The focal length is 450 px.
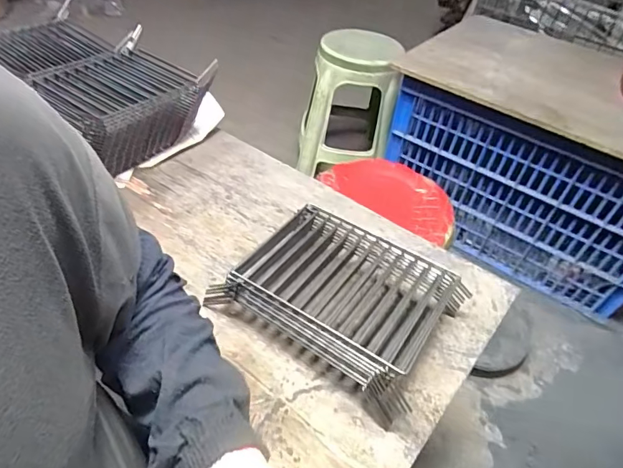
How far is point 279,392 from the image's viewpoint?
542 mm

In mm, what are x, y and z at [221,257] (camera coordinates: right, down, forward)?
(-140, 37, 693)

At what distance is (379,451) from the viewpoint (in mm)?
503

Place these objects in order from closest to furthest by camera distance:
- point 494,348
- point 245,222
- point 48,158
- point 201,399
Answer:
point 48,158
point 201,399
point 245,222
point 494,348

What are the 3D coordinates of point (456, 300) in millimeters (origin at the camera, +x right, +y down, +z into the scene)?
(202, 92, 639)

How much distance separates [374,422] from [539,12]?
2.160 m

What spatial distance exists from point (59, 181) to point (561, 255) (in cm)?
142.1

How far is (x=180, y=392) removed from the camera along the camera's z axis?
1.149 feet

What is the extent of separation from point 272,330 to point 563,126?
96.3 centimetres

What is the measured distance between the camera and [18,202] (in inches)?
8.89

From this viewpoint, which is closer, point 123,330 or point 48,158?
point 48,158

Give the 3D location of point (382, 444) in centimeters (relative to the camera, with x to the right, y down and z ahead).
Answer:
(7.9, 23.8, 50.9)

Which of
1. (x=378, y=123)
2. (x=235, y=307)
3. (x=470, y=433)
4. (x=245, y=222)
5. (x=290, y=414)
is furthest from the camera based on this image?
(x=378, y=123)

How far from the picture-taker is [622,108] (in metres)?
1.245

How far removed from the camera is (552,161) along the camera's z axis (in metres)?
1.225

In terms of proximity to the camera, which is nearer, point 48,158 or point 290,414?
point 48,158

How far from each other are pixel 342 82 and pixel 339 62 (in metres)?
0.065

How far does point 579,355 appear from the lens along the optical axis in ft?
4.155

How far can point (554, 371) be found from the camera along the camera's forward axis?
1.223 metres

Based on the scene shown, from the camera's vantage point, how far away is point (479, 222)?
1462mm

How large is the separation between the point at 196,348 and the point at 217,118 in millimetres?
653

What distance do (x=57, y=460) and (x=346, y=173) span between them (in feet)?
3.202

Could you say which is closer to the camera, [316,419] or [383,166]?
[316,419]
